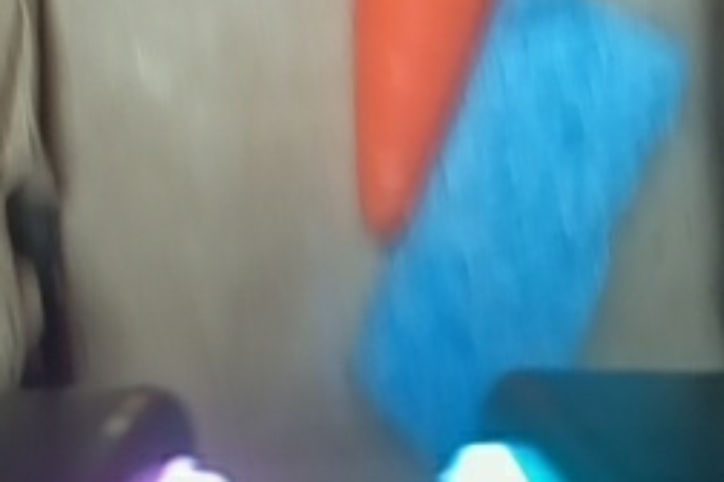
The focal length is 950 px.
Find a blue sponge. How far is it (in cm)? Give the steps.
Location: (495, 279)
Endpoints: (423, 448), (609, 9)
Span in pixels = √((609 - 423)² + (448 - 9)²) = 477 px
Actual span ≈ 6.4 cm
Distance = focal length × actual span / span in pixels = 950 × 6.4 / 477 = 12.7 cm
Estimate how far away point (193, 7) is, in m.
0.146
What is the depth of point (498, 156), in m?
0.128
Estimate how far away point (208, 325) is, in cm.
14.7
